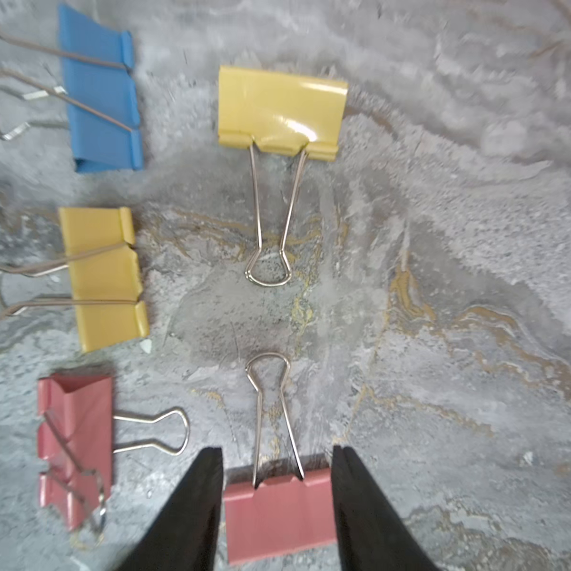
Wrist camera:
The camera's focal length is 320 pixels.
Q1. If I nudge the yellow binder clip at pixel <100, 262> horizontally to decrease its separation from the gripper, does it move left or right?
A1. Right.

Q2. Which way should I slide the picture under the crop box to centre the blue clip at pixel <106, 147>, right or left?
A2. Right.

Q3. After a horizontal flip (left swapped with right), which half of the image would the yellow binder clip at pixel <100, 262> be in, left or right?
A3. Right.

